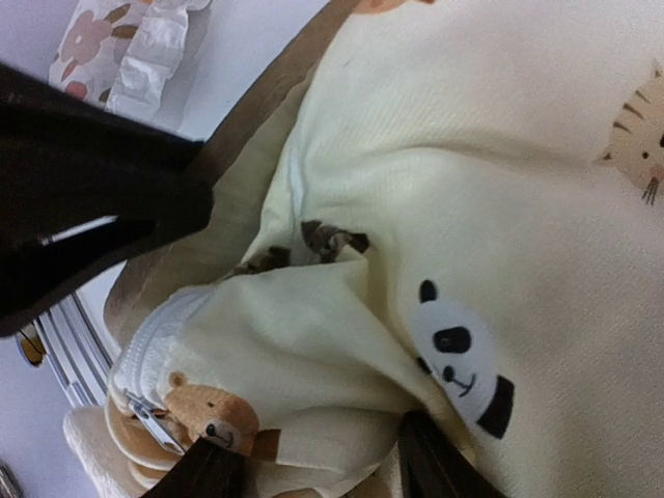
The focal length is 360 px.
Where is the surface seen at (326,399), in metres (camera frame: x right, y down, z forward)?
(0.000, 0.033, 0.074)

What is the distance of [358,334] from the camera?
0.077 m

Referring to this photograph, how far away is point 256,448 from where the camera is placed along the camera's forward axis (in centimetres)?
7.0

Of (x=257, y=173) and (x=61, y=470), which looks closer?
(x=257, y=173)

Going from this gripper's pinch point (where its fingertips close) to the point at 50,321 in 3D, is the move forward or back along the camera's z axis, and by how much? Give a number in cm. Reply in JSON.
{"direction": "forward", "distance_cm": 22.7}

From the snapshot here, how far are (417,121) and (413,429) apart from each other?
7.5 cm

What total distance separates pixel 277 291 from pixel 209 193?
0.037 metres

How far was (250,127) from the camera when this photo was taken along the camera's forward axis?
10.2 cm

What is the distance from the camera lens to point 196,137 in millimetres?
280

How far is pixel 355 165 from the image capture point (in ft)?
0.279

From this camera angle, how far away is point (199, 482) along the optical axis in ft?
0.200

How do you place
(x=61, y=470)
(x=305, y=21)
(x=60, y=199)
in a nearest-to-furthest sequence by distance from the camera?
1. (x=60, y=199)
2. (x=305, y=21)
3. (x=61, y=470)

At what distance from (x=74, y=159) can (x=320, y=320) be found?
66mm

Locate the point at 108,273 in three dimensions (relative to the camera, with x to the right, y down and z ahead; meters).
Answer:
(-0.211, 0.023, 0.304)

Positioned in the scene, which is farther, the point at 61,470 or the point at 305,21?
the point at 61,470

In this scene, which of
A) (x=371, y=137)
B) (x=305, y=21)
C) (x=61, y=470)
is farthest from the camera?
(x=61, y=470)

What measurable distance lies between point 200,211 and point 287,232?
2.6cm

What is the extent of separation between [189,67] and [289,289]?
298 mm

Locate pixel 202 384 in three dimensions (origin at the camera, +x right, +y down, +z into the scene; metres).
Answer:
(-0.026, 0.029, 0.069)

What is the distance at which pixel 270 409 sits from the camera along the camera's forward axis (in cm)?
7.1

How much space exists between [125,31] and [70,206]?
0.291 meters

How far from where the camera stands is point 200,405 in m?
0.069

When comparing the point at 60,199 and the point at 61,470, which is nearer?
the point at 60,199

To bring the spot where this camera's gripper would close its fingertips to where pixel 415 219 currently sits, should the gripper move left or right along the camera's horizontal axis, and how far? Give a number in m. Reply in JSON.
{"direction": "right", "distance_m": 0.021}

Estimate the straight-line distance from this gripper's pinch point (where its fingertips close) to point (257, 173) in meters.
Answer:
0.080

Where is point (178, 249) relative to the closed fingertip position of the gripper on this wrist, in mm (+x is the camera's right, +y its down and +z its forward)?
(-45, -52, 12)

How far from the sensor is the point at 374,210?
8.4cm
